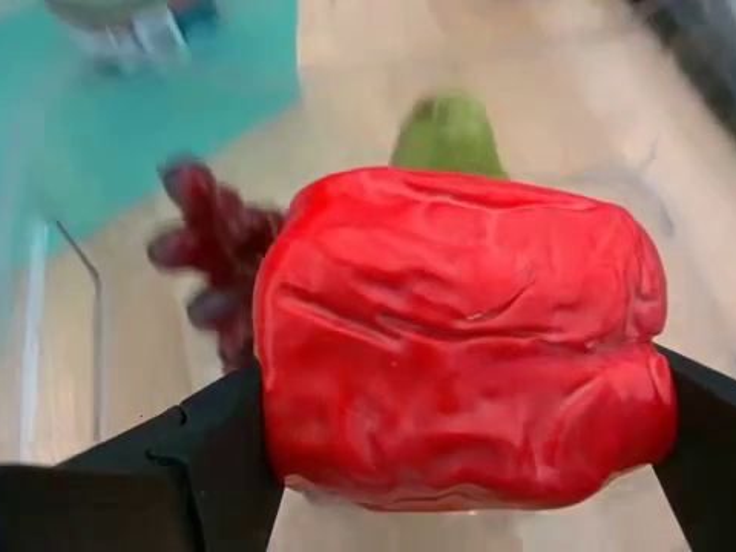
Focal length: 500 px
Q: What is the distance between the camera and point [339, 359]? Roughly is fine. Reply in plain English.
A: From the look of it, point [339, 359] is 3in from the camera.
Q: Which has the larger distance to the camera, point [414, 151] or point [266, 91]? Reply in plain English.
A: Of point [414, 151] and point [266, 91], the more distant from the viewpoint is point [266, 91].
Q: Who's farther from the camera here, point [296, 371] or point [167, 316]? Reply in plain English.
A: Seen from the camera, of point [296, 371] and point [167, 316] the further one is point [167, 316].
